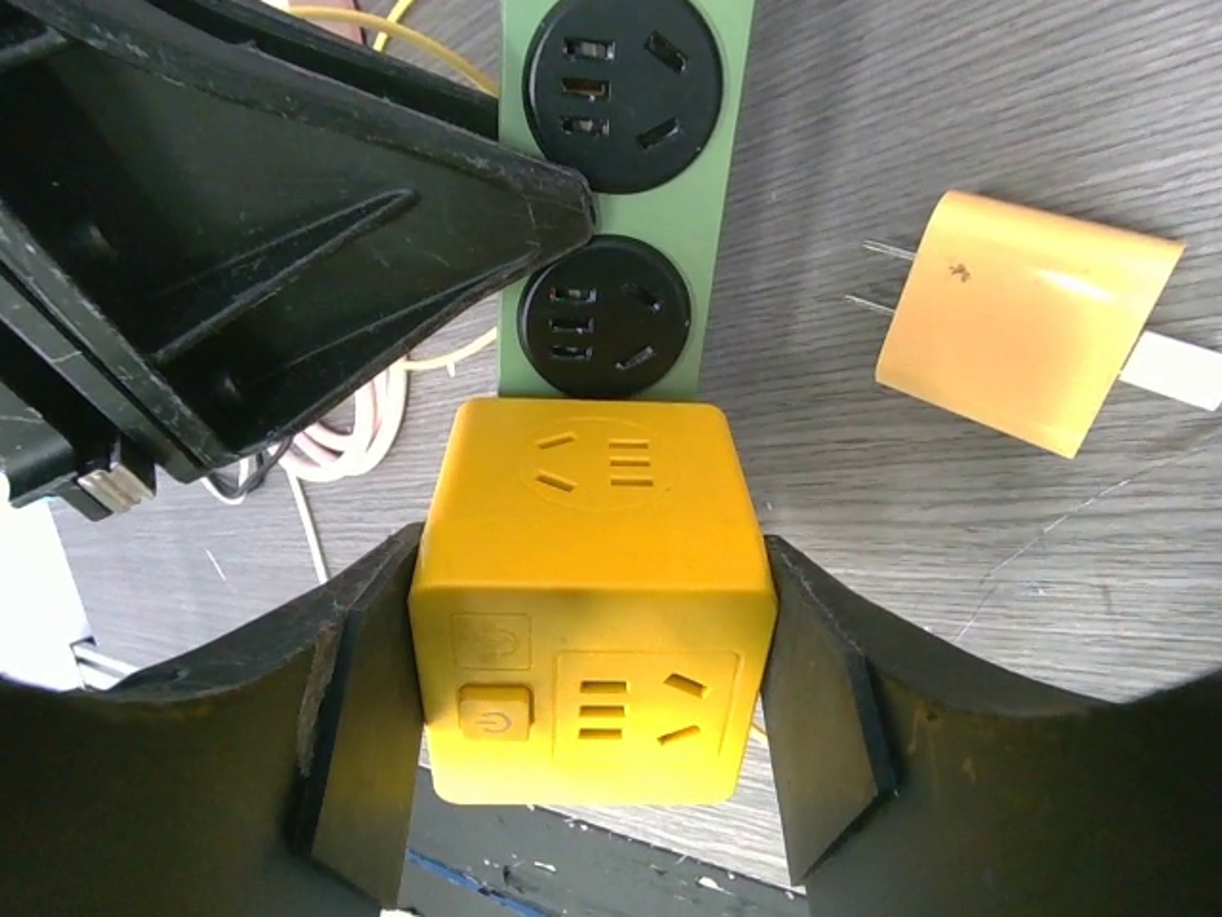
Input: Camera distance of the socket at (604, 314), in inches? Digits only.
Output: 6.0
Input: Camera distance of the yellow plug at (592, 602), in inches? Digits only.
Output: 4.5
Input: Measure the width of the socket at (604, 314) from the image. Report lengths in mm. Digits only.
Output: 36
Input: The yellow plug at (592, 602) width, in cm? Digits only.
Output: 5.6
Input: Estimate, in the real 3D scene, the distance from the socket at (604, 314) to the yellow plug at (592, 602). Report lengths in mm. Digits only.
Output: 65
